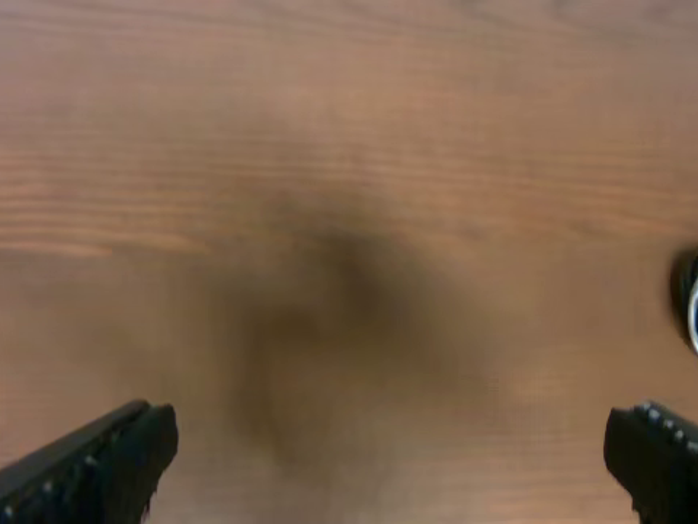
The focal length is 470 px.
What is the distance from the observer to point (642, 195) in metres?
0.335

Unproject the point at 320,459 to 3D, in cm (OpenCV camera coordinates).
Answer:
(-1.4, 10.5, 25.3)

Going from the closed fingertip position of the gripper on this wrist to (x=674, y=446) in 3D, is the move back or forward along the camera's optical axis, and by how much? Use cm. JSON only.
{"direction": "back", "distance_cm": 1.9}

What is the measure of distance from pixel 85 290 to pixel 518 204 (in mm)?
283

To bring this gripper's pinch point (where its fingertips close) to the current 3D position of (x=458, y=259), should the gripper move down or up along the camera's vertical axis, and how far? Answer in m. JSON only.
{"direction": "up", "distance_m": 0.035}

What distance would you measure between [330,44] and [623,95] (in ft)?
0.823

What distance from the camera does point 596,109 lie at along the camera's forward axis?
0.372 m

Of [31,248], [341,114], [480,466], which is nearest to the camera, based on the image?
[480,466]

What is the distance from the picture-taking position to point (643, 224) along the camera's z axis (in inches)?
12.77

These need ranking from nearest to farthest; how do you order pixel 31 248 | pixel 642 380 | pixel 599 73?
pixel 642 380 < pixel 31 248 < pixel 599 73

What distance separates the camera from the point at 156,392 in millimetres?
267

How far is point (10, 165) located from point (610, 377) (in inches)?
15.98

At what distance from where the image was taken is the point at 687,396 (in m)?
0.271

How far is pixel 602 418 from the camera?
10.41 inches

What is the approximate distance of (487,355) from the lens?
27.9 centimetres

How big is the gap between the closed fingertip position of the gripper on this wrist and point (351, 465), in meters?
0.174

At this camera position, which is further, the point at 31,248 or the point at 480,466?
the point at 31,248

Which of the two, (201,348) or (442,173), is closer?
(201,348)

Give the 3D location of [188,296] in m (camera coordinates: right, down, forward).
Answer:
(-0.095, 0.020, 0.291)

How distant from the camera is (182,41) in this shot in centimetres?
38.4

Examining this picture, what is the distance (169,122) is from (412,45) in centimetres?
20.4

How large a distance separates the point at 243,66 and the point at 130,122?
0.094 meters

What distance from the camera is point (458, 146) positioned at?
1.146ft

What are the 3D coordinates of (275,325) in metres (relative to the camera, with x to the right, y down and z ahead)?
(-0.043, 0.037, 0.285)

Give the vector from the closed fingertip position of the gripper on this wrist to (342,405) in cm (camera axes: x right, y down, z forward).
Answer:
(-1.1, 4.6, 17.0)

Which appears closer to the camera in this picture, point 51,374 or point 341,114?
point 51,374

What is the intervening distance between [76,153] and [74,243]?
70 mm
